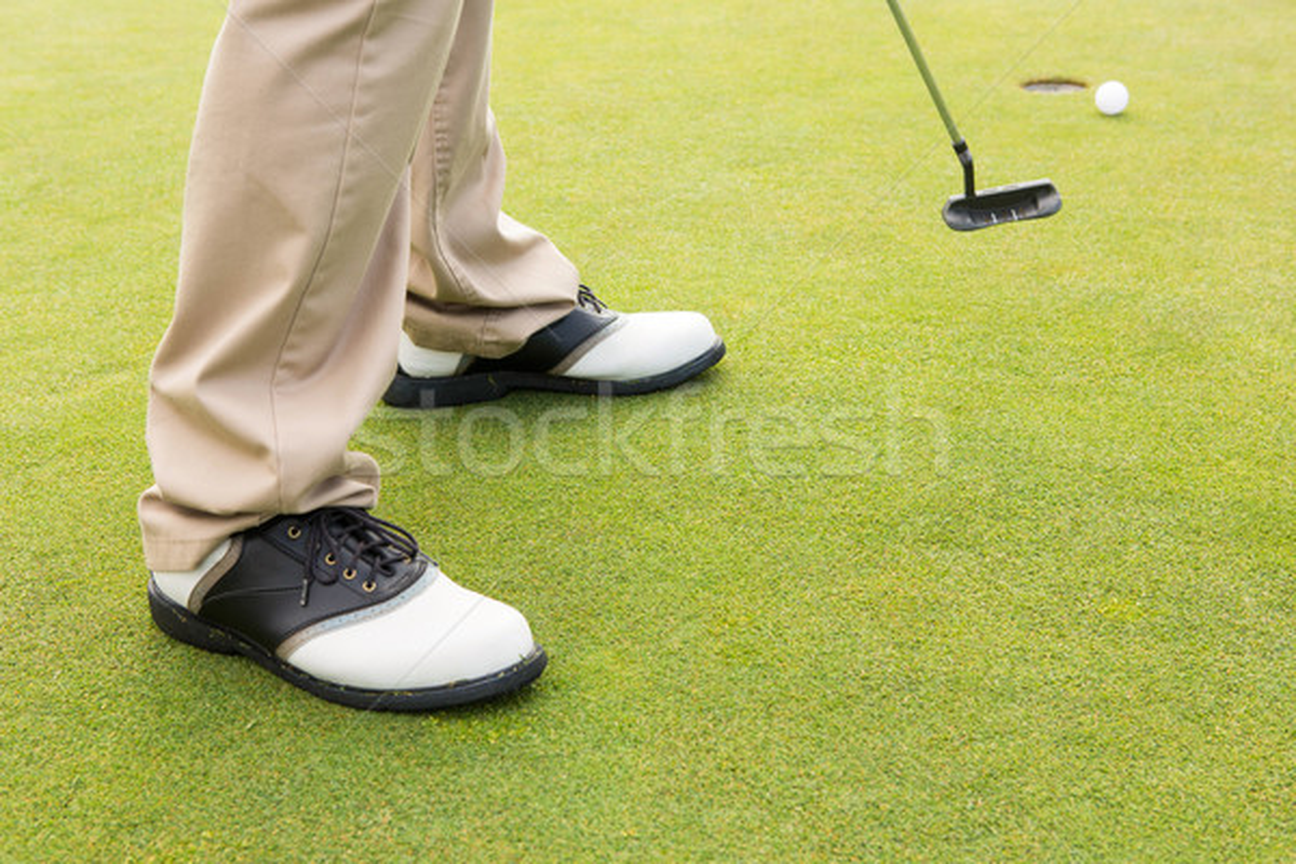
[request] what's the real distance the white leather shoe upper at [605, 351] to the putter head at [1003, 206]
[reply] Looks like 0.43 m.
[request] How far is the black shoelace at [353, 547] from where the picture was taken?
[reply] Estimated at 1.32 m.
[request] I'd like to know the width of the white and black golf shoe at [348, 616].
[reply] Somewhere near 0.13 m.
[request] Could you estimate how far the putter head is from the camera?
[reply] Approximately 1.80 m.
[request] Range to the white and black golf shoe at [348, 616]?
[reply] It's 1.30 m away.
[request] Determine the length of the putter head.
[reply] 0.12 m or so.
